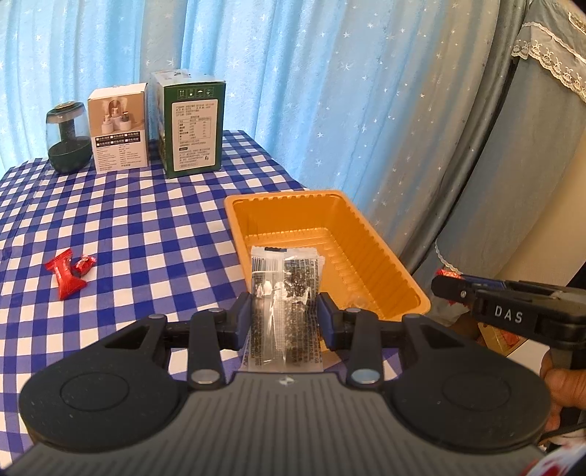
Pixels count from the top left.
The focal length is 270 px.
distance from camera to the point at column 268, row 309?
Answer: 14.3cm
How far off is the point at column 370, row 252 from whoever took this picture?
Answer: 40.1cm
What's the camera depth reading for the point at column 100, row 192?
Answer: 47.3cm
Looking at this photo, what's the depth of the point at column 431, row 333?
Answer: 7.9cm
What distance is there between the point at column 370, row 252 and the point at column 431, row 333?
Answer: 33.2cm
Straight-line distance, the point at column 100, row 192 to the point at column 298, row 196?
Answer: 40.8cm
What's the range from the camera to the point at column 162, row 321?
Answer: 8.6cm
